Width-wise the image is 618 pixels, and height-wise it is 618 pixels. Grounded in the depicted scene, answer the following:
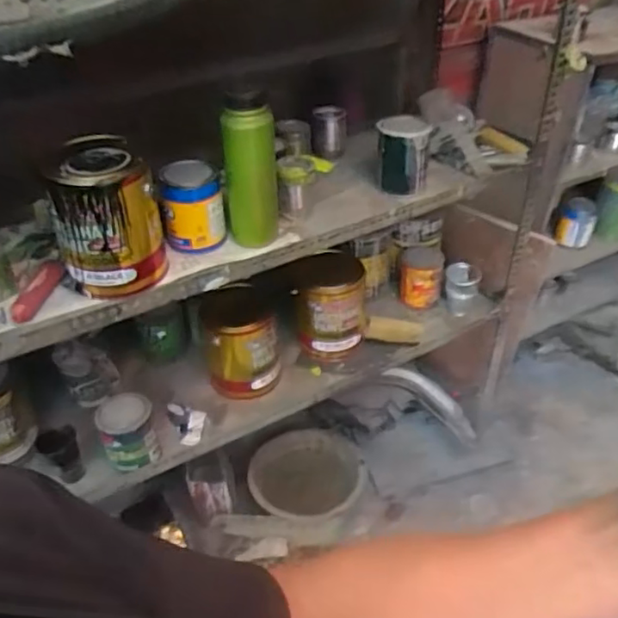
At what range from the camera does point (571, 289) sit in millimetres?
1974

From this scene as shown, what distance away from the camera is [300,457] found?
1.67m

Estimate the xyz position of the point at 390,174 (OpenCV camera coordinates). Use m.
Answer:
(0.164, -0.272, 1.211)

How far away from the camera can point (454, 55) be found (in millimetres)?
1599

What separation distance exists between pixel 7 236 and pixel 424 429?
1.26 m

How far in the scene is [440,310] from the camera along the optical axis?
1.51 m

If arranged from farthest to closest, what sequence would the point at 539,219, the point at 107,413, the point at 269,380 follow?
the point at 539,219 → the point at 269,380 → the point at 107,413

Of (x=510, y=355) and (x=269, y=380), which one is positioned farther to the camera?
(x=510, y=355)

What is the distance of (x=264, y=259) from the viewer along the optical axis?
1034mm

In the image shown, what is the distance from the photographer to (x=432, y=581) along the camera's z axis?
1.195 feet

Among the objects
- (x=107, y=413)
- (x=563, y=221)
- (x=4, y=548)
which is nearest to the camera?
(x=4, y=548)

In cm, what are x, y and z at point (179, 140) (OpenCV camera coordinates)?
(-28.7, -37.3, 132.6)

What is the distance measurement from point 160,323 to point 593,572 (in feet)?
3.67

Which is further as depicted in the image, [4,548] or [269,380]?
[269,380]

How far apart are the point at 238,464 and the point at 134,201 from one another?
0.99 meters

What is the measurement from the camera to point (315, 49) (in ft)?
4.36

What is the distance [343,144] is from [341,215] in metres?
0.31

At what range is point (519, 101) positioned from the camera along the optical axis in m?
1.56

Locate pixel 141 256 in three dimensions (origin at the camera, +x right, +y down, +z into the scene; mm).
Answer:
(-261, -81, 935)

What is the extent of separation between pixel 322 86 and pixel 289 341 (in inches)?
23.17

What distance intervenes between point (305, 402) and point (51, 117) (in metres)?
0.83

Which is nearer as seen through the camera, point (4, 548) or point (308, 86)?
point (4, 548)

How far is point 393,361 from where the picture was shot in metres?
1.36
